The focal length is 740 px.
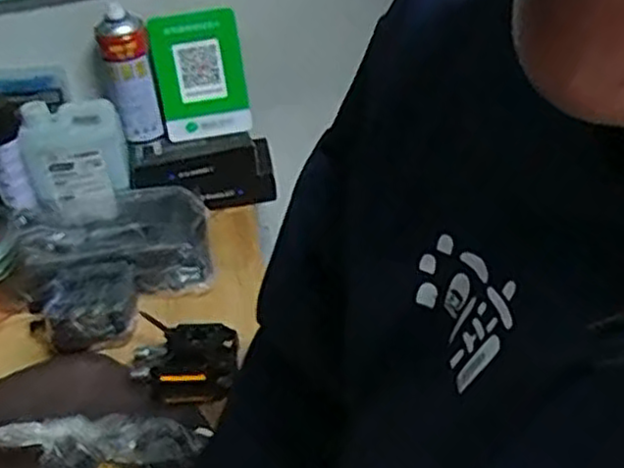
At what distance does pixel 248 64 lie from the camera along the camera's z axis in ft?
3.12

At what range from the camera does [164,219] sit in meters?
0.90

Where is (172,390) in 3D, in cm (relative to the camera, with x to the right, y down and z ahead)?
(-14.1, 15.7, 73.7)

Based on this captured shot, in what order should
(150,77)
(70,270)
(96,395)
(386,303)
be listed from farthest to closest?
(150,77) → (70,270) → (96,395) → (386,303)

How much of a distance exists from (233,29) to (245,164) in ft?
0.57

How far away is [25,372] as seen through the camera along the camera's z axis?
2.449 ft

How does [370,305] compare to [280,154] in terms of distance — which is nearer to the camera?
[370,305]

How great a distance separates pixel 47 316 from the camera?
2.547 ft

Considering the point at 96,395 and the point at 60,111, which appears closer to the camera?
the point at 96,395

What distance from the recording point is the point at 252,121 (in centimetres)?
98.3

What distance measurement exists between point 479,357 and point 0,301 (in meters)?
0.70

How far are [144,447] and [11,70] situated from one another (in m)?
0.52

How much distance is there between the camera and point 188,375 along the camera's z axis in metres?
0.74

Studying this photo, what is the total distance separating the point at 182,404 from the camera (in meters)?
0.73

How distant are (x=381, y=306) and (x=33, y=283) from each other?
2.010ft

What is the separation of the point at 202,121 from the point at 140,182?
114mm

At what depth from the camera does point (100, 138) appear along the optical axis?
909mm

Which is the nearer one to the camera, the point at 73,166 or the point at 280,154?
the point at 73,166

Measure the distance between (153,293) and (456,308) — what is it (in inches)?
23.90

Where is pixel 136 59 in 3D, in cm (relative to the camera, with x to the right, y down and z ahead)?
(-21.2, -21.1, 90.1)

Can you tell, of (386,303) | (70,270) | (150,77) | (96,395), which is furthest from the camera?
(150,77)

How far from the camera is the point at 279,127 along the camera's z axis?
997 millimetres

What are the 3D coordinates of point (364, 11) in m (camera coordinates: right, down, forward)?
(0.067, -0.285, 0.957)
